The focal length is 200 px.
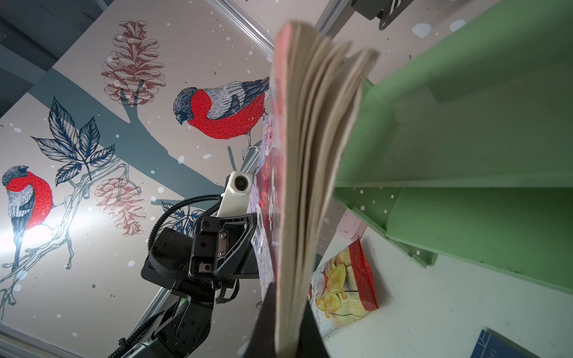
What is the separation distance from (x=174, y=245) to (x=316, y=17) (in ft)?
2.008

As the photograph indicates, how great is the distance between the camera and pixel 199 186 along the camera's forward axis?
64.2 centimetres

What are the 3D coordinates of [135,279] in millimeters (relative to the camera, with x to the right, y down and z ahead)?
(-434, 281, 584)

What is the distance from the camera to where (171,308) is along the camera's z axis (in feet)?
1.069

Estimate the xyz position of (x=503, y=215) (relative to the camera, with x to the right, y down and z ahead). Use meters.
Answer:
(0.244, 0.041, 0.225)

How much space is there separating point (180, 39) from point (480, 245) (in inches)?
32.84

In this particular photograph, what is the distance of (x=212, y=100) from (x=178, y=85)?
104 mm

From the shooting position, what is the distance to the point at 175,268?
29.6cm

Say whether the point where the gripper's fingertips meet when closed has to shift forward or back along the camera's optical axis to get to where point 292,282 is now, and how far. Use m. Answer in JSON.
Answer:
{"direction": "back", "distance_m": 0.025}

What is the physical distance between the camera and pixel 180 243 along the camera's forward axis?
0.306 metres

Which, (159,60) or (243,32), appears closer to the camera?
(159,60)

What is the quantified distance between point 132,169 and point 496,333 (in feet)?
2.711

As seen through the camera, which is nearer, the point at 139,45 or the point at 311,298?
the point at 311,298

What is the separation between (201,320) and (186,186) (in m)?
0.418

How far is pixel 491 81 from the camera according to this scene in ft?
0.513

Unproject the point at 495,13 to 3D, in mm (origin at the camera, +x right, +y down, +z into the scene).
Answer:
(201, -145, 193)

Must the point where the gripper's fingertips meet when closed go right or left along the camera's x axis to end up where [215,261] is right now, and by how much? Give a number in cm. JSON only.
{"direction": "left", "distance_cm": 8.2}

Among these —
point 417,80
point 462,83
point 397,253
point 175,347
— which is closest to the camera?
point 462,83

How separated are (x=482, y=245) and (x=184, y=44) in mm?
823

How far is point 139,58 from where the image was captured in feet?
1.979

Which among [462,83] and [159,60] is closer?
[462,83]

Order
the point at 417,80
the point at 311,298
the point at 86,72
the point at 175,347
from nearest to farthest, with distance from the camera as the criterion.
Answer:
the point at 417,80, the point at 175,347, the point at 311,298, the point at 86,72

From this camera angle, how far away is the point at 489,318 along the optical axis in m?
0.279

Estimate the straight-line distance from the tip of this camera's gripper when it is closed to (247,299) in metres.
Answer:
0.676

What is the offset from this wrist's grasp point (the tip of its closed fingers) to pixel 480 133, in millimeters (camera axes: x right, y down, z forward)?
(136, -78, 45)

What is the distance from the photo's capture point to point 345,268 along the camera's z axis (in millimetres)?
491

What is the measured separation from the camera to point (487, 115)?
0.143 metres
